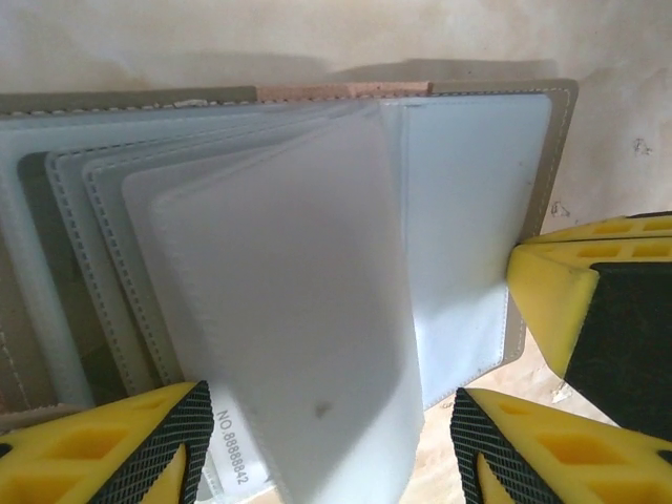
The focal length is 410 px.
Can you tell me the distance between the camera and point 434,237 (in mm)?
117

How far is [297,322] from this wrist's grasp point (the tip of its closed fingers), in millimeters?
20

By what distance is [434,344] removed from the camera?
132mm

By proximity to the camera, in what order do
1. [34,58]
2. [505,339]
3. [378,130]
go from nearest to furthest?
[34,58] → [378,130] → [505,339]

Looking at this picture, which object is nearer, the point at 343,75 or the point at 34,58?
the point at 34,58

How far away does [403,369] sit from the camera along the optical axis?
11.8 centimetres

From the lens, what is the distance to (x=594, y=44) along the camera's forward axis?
13.7 cm

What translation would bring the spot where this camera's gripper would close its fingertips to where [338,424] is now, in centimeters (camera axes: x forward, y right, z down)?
(1.5, 0.2, 1.0)

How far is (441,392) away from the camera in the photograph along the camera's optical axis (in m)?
0.146

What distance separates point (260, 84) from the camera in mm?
90

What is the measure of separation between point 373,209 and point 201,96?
0.046m

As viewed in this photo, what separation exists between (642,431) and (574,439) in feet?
0.177

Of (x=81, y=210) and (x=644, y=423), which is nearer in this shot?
(x=81, y=210)

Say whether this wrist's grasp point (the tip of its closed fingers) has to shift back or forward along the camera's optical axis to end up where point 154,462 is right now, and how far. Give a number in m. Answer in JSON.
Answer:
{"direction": "back", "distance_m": 0.027}

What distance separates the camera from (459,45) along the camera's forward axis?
0.112 m

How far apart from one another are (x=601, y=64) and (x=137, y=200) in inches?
6.15

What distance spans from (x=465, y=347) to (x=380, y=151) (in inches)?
3.12

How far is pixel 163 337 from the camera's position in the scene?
88 mm

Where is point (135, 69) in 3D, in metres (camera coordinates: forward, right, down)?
(0.079, -0.037, -0.036)

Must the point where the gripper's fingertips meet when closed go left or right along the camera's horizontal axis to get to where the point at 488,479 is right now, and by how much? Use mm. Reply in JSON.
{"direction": "right", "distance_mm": 28}

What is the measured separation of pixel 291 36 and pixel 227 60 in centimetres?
1.6

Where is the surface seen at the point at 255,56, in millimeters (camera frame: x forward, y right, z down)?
(88, -16, -43)

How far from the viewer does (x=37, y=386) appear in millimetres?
83

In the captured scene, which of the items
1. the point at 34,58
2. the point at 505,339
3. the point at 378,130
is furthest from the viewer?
the point at 505,339

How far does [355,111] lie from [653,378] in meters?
0.096

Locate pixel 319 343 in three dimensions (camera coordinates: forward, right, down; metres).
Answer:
(0.100, -0.002, 0.021)
